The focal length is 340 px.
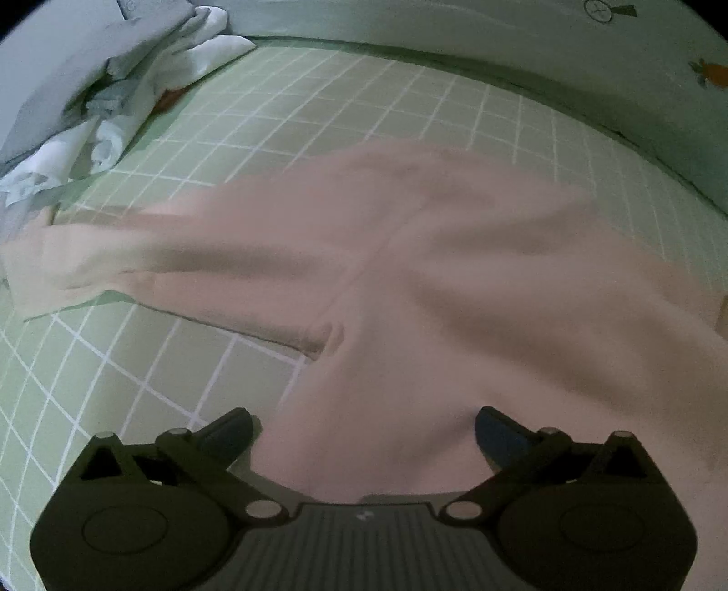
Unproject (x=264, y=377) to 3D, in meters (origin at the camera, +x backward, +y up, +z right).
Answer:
(-0.157, -0.024, -0.051)

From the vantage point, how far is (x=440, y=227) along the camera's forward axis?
0.645 ft

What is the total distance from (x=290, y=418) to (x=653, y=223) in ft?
1.088

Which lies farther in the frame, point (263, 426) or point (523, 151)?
point (523, 151)

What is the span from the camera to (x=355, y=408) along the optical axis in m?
0.148

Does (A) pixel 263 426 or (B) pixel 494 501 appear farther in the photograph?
(A) pixel 263 426

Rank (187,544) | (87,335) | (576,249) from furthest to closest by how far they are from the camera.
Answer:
(576,249) → (87,335) → (187,544)

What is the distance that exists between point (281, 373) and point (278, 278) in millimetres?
51

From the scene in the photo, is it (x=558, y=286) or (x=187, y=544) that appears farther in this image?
(x=558, y=286)

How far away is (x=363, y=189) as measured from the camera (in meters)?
0.208

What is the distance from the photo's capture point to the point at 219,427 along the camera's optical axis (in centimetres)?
11.1

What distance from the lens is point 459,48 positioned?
0.267 metres

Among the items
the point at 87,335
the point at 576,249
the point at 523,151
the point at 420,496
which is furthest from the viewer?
the point at 523,151

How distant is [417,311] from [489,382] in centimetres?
5.0

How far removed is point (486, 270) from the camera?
0.591ft

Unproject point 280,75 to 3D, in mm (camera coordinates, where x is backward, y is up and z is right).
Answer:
(-287, 277, -97)

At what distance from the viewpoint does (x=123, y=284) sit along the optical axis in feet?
0.553

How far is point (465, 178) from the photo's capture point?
21.7 centimetres

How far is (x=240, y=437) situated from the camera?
0.124m

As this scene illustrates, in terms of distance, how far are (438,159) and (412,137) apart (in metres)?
0.033

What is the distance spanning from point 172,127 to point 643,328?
43.7 centimetres

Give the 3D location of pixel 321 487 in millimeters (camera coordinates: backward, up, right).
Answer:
(-136, -69, -21)

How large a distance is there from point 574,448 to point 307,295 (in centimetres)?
13.9
